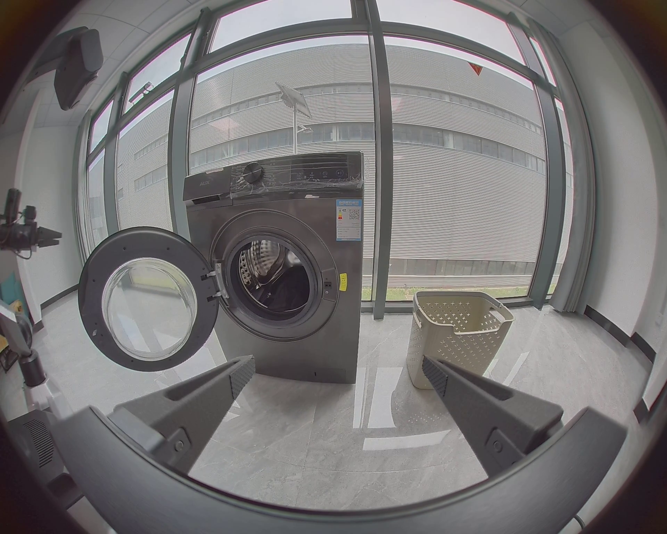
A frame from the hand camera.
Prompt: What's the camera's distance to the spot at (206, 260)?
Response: Roughly 548 millimeters.

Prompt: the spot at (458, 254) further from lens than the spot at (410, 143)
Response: yes

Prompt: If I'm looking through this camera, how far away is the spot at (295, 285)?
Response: The camera is 625 millimeters from the spot at (295, 285).

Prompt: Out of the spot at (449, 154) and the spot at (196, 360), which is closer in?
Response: The spot at (196, 360) is the nearer one.

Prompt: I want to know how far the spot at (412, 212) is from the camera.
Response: Looks like 1014 millimeters.

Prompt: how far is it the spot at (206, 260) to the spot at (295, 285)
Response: Roughly 329 millimeters in a straight line.

